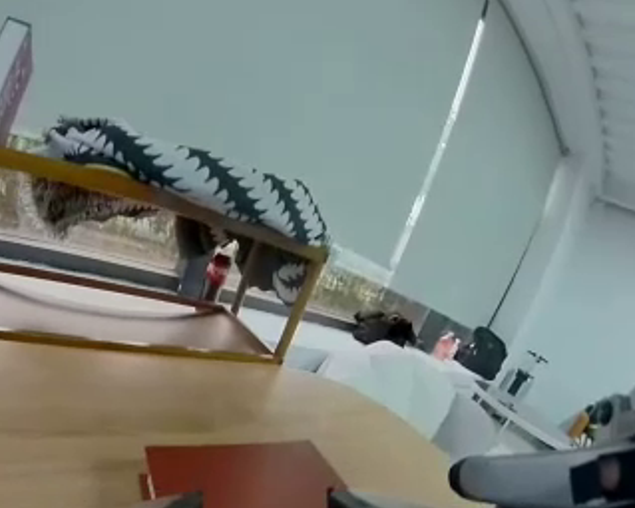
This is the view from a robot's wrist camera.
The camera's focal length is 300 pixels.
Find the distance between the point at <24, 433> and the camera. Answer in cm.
Somewhere near 14.0 cm.
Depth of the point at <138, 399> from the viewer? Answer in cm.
It's 25.6 cm away.
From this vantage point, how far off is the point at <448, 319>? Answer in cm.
The depth is 199.8 cm.
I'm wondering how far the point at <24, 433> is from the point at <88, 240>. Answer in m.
Around 0.853 m, point to point.
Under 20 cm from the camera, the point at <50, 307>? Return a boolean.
False
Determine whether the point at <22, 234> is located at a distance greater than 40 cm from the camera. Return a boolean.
True
